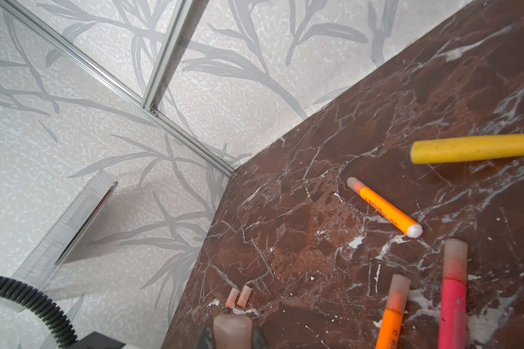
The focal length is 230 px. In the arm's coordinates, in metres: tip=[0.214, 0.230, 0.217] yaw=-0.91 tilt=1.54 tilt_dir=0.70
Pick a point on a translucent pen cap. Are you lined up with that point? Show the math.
Translucent pen cap: at (398, 295)
Spot straight below the gripper: (228, 337)
Offset right in the picture ≈ 0.022 m
Offset up in the picture ≈ 0.100 m
Picture right, in the arm's axes = (cos(yaw), sin(yaw)) = (cos(-0.91), sin(-0.91)) = (0.614, -0.790)
Picture up, in the arm's axes = (-sin(yaw), cos(yaw)) = (0.790, 0.614)
Move = offset right * picture right + offset up * picture up = 0.022 * (0.614, -0.790) + 0.100 * (0.790, 0.614) = (0.093, 0.044) m
Target = tip + move = (0.214, 0.230) + (0.093, 0.044) = (0.307, 0.274) m
Length of the move = sqrt(0.093^2 + 0.044^2) = 0.103 m
Lined up (within 0.02 m)? 0.103 >= 0.02, so no
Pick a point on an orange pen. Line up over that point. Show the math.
Orange pen: at (411, 229)
Spot straight below the gripper: (228, 337)
Offset right in the picture ≈ 0.073 m
Offset up in the picture ≈ 0.146 m
Picture right, in the arm's axes = (cos(yaw), sin(yaw)) = (cos(-0.91), sin(-0.91)) = (0.614, -0.790)
Picture up, in the arm's axes = (-sin(yaw), cos(yaw)) = (0.790, 0.614)
Move = offset right * picture right + offset up * picture up = 0.073 * (0.614, -0.790) + 0.146 * (0.790, 0.614) = (0.160, 0.032) m
Target = tip + move = (0.214, 0.230) + (0.160, 0.032) = (0.374, 0.262) m
Length of the move = sqrt(0.160^2 + 0.032^2) = 0.163 m
Lined up already (within 0.02 m)? 0.163 >= 0.02, so no
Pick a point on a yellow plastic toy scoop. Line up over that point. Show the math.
Yellow plastic toy scoop: at (481, 147)
Spot straight below the gripper: (228, 337)
Offset right in the picture ≈ 0.165 m
Offset up in the picture ≈ 0.164 m
Picture right, in the arm's axes = (cos(yaw), sin(yaw)) = (cos(-0.91), sin(-0.91)) = (0.614, -0.790)
Picture up, in the arm's axes = (-sin(yaw), cos(yaw)) = (0.790, 0.614)
Move = offset right * picture right + offset up * picture up = 0.165 * (0.614, -0.790) + 0.164 * (0.790, 0.614) = (0.231, -0.030) m
Target = tip + move = (0.214, 0.230) + (0.231, -0.030) = (0.445, 0.200) m
Length of the move = sqrt(0.231^2 + (-0.030)^2) = 0.233 m
Lined up already (within 0.02 m)? 0.233 >= 0.02, so no
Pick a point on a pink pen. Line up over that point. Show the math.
Pink pen: at (453, 299)
Spot straight below the gripper: (228, 337)
Offset right in the picture ≈ 0.055 m
Offset up in the picture ≈ 0.072 m
Picture right, in the arm's axes = (cos(yaw), sin(yaw)) = (cos(-0.91), sin(-0.91)) = (0.614, -0.790)
Picture up, in the arm's axes = (-sin(yaw), cos(yaw)) = (0.790, 0.614)
Move = offset right * picture right + offset up * picture up = 0.055 * (0.614, -0.790) + 0.072 * (0.790, 0.614) = (0.091, 0.001) m
Target = tip + move = (0.214, 0.230) + (0.091, 0.001) = (0.305, 0.231) m
Length of the move = sqrt(0.091^2 + 0.001^2) = 0.091 m
Lined up already (within 0.02 m)? 0.091 >= 0.02, so no
